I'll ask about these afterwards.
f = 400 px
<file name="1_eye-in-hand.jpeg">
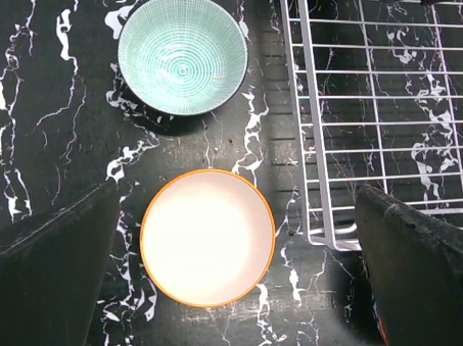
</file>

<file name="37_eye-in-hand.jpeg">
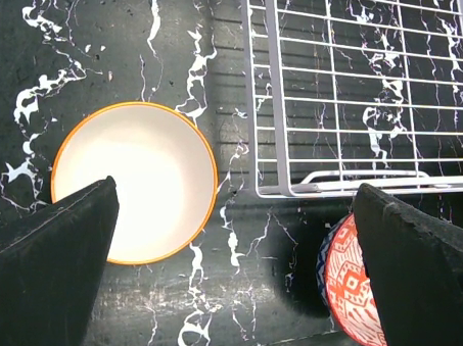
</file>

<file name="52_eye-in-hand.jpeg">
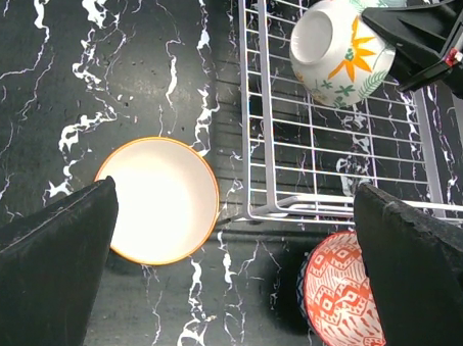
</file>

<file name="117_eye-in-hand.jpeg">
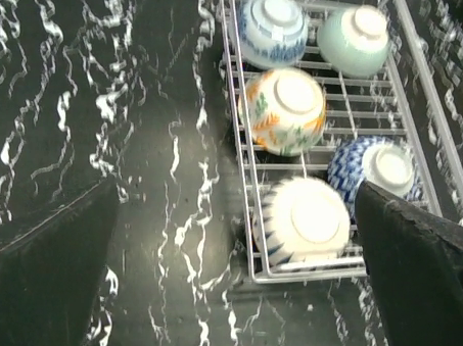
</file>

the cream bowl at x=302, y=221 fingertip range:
28 centimetres.
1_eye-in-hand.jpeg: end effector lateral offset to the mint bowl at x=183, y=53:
Left: 5 centimetres.
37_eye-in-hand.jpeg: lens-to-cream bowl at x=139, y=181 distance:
30 centimetres.
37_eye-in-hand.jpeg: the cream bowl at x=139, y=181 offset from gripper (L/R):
Left: 7 centimetres.
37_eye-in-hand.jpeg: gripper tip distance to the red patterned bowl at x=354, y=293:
27 centimetres.
